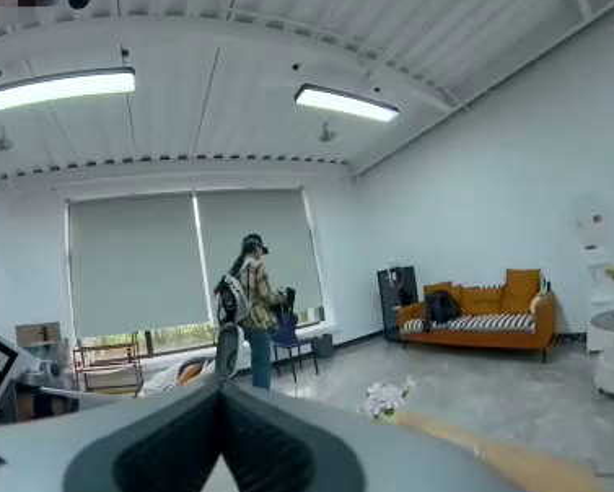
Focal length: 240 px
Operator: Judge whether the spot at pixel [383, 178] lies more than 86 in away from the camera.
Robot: yes
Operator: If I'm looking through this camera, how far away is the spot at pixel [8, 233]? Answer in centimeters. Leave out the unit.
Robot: 161.2
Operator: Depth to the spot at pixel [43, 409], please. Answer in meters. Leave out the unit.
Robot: 0.124
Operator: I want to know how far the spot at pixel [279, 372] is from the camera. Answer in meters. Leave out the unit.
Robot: 2.947
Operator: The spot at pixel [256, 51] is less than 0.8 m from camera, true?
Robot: no
